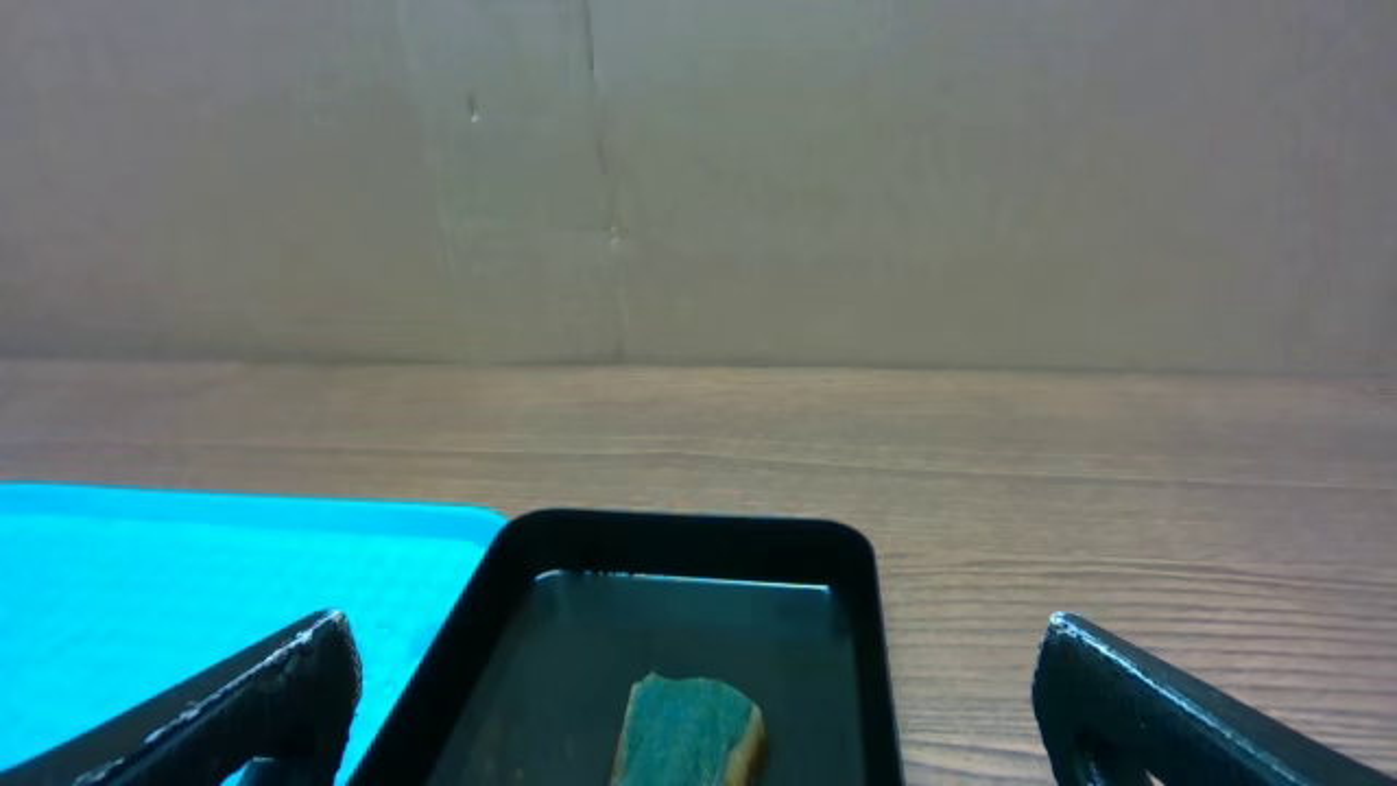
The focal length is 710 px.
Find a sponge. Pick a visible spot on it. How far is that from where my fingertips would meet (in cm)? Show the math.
Where the fingertips would meet: pixel (690, 650), depth ≈ 9.5 cm
Sponge: pixel (688, 732), depth ≈ 26.2 cm
Ahead = object depth - fingertip depth = 26.2 - 9.5 = 16.7 cm
Right of the fingertips ≈ -0.1 cm
Down from the fingertips ≈ 9.2 cm
Distance = sqrt(ahead^2 + right^2 + down^2) = sqrt(16.7^2 + (-0.1)^2 + 9.2^2) = 19.1 cm
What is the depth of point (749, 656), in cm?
32.8
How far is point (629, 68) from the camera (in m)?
0.54
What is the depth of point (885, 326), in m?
0.61
